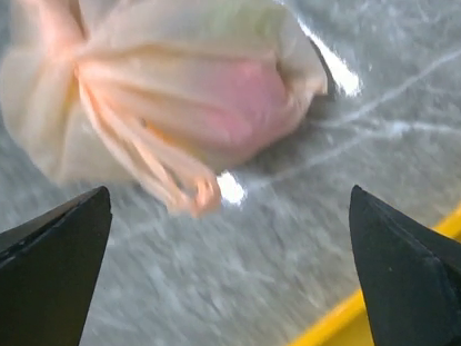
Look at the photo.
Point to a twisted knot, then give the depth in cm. <80, 65>, 31.8 centimetres
